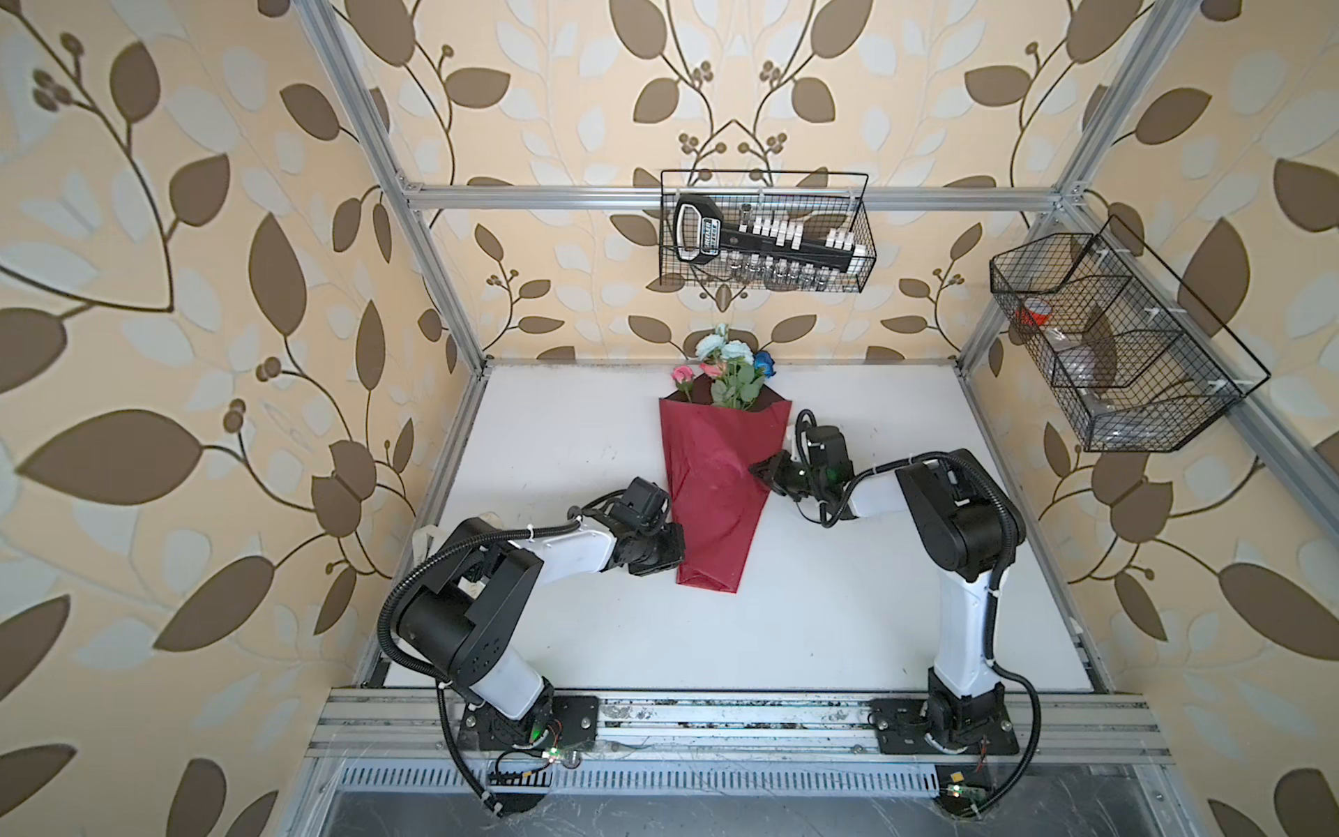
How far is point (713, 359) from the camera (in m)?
1.179
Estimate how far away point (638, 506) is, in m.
0.745
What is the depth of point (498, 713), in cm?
61.1
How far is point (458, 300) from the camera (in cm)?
113.9
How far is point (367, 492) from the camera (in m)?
0.883
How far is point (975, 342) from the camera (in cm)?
119.4
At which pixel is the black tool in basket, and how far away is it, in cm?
(701, 234), 87.7 cm
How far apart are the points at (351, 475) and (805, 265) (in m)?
0.823
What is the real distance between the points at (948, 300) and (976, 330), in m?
0.127
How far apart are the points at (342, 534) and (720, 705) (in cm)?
64.5
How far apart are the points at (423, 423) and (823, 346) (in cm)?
90.3
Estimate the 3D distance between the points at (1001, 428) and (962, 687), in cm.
70.7
